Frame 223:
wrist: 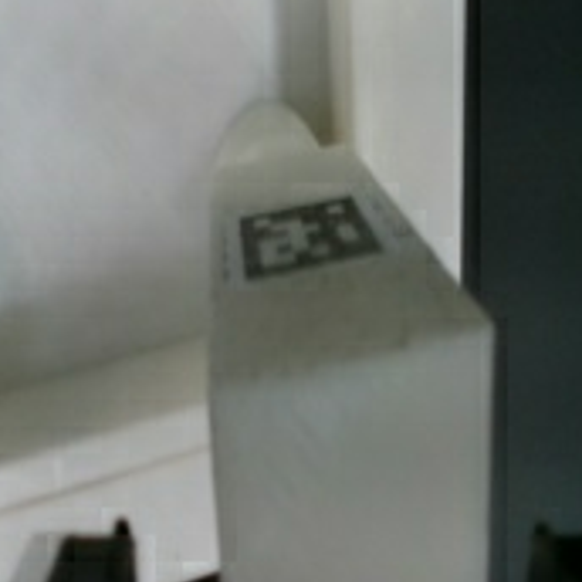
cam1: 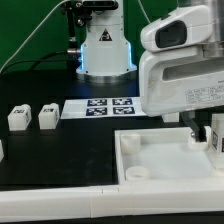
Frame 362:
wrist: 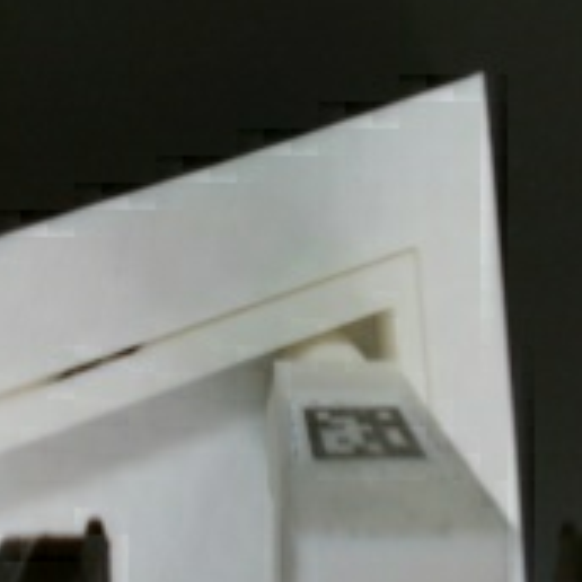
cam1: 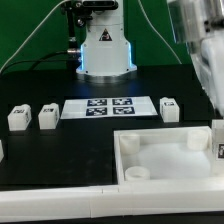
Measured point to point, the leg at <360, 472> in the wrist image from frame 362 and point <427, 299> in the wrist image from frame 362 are 2.1 inches apart.
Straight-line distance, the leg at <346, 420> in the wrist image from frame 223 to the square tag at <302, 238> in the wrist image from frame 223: 1.1 inches.
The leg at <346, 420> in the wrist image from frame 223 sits 2.4 inches from the camera.
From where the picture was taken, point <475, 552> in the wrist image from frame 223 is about 2.7 inches away.
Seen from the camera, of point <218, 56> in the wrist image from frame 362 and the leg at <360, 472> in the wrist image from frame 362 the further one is point <218, 56> in the wrist image from frame 362.
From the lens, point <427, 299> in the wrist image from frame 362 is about 5.2 inches away.
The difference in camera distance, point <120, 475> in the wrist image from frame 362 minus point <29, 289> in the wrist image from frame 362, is 1.2 inches.
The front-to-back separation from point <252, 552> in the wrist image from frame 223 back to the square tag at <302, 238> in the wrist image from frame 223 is 0.9 inches.
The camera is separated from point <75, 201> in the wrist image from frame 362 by 5.9 inches.
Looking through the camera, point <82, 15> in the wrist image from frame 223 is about 5.3 inches away.
